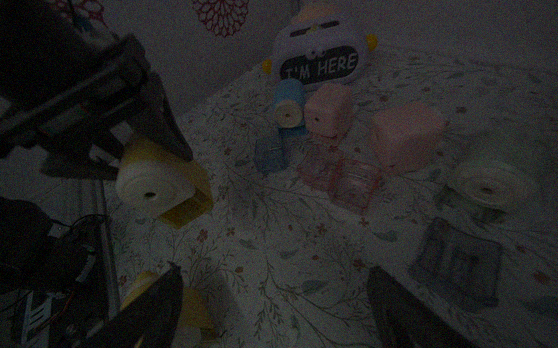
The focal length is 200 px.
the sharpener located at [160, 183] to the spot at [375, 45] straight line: 461 mm
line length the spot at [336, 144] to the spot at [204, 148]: 274 mm
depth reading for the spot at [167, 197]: 173 mm
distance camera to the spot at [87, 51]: 126 mm
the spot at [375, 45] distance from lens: 404 mm
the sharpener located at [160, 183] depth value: 162 mm
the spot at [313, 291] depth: 223 mm
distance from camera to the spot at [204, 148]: 423 mm
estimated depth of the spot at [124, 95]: 132 mm
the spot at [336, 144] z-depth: 334 mm
